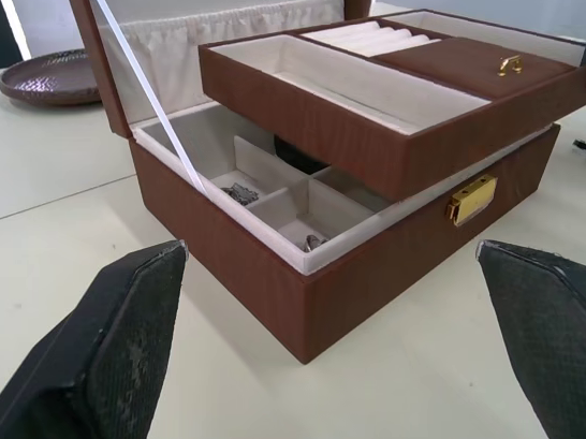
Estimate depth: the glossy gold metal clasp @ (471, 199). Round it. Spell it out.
Twenty-one centimetres

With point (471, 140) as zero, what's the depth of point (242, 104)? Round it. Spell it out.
Five centimetres

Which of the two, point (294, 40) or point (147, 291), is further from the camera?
Point (294, 40)

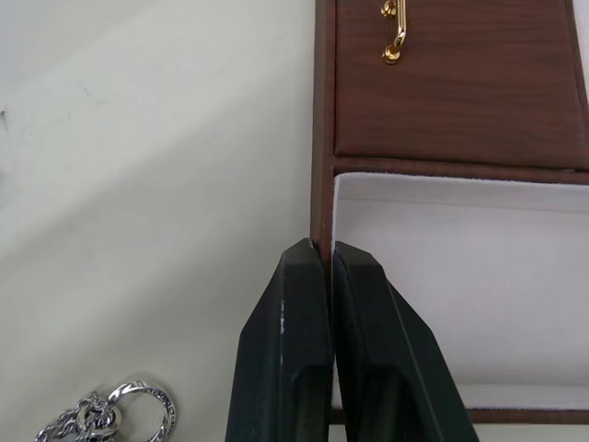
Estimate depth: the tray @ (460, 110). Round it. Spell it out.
Ten centimetres

